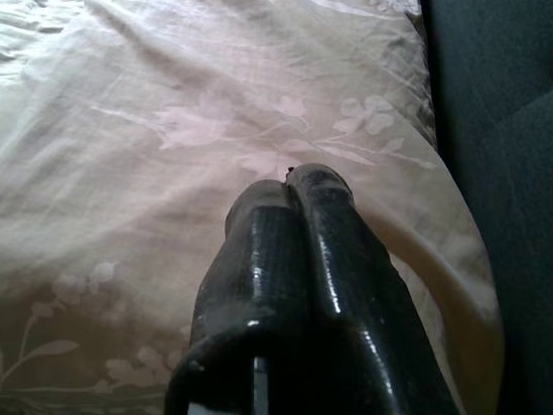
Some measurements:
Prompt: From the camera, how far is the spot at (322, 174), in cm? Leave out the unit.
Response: 8.7

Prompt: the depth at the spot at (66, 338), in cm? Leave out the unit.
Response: 20.0

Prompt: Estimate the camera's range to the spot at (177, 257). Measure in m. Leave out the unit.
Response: 0.207

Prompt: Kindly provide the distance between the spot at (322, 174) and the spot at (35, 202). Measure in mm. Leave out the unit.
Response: 198

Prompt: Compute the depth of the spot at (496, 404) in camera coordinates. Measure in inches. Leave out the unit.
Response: 8.9

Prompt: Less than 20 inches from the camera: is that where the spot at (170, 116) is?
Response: Yes.

